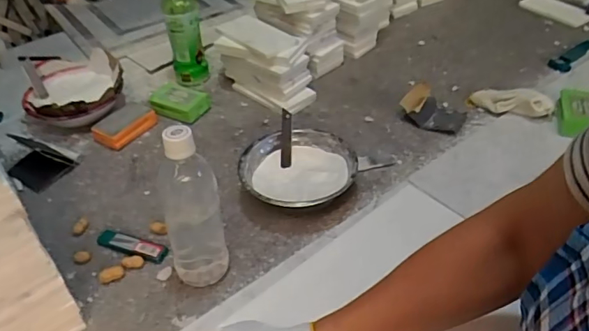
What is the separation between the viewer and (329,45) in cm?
98.3

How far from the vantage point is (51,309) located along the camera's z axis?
52.6cm

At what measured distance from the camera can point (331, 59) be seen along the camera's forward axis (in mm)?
1001

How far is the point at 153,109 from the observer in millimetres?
891

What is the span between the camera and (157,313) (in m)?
0.57

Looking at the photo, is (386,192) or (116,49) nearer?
(386,192)

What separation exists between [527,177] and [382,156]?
217mm

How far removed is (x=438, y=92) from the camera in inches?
36.95

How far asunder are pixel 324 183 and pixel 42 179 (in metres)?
0.44

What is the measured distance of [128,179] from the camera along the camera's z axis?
769 millimetres

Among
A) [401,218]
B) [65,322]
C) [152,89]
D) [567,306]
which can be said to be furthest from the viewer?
[152,89]

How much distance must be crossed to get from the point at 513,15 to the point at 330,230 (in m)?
0.89

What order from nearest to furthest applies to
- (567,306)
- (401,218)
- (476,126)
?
(567,306)
(401,218)
(476,126)

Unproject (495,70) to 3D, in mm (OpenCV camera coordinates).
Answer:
(413, -196, 1005)

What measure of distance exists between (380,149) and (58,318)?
51.6 cm

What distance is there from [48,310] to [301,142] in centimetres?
41.2

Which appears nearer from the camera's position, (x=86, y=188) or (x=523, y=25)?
(x=86, y=188)

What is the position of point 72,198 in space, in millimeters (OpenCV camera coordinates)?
(-334, 50, 734)

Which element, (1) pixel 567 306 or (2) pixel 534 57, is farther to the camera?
(2) pixel 534 57

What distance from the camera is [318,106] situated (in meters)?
0.91

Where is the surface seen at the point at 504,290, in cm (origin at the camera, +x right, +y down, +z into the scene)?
(18.0, 10.7, 41.8)

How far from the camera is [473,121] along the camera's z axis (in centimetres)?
85.2

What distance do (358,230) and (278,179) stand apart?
5.75 inches
